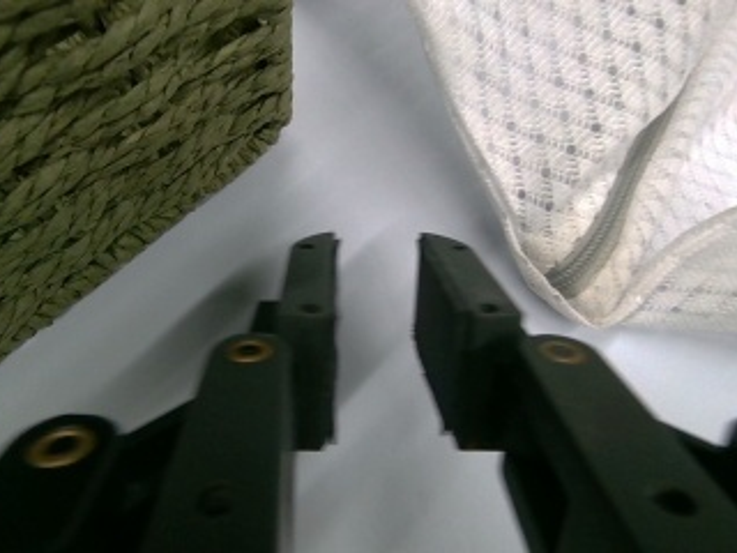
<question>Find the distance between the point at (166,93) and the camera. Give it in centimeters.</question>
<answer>8.1</answer>
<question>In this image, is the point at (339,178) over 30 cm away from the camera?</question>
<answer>no</answer>
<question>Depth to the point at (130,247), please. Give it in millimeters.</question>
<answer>110</answer>
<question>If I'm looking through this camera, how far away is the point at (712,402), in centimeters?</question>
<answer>13.6</answer>
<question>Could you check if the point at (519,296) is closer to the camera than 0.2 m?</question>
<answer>yes</answer>
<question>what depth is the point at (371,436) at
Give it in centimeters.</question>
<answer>11.9</answer>
